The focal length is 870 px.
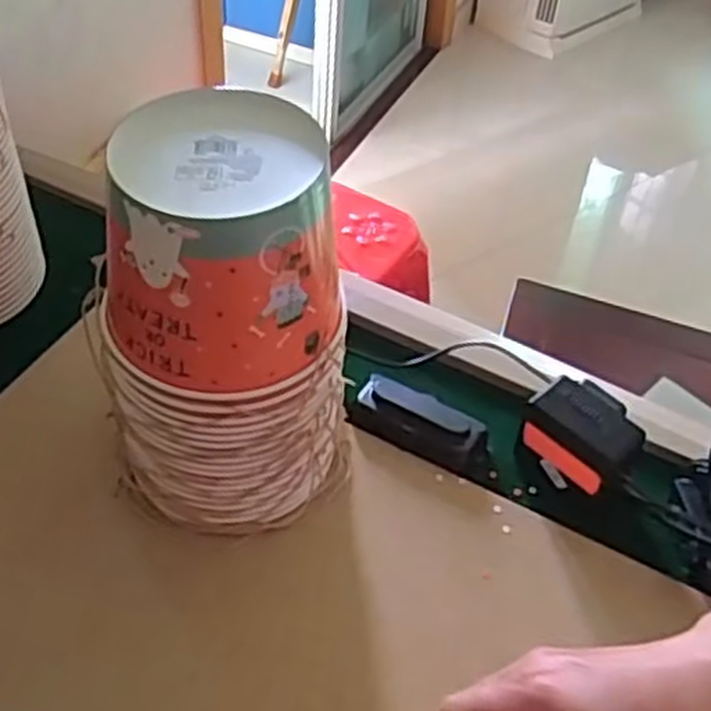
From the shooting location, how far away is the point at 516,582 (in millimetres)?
648

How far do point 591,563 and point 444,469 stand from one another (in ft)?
0.402

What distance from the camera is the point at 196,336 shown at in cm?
51.1

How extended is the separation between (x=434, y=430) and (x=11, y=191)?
406 millimetres

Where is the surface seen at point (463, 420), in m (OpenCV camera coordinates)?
(0.085, 0.049, 0.717)

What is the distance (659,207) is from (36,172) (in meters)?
1.885

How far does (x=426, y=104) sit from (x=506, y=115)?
0.220 meters

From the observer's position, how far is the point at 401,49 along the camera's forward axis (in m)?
2.515

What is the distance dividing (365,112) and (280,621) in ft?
6.501

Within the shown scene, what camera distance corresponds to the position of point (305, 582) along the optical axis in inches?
25.05

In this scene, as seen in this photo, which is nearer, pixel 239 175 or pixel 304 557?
pixel 239 175

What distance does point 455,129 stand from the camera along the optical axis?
2258 millimetres

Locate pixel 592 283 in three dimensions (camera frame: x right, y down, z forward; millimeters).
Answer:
(607, -194, 2277)

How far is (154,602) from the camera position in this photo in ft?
2.023

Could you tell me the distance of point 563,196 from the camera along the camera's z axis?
230.1 cm

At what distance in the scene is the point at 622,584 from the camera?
2.143 ft

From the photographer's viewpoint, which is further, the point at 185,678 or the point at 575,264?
the point at 575,264

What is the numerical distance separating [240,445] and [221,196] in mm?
182

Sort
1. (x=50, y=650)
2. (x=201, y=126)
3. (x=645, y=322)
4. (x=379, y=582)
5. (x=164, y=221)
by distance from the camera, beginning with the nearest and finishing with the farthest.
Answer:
(x=164, y=221), (x=201, y=126), (x=50, y=650), (x=379, y=582), (x=645, y=322)

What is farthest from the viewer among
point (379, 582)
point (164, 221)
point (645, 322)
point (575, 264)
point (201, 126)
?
point (575, 264)

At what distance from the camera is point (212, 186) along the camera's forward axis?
19.23 inches

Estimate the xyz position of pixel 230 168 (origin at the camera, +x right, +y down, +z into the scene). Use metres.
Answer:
(-0.074, -0.111, 0.500)

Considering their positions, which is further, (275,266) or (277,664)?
(277,664)
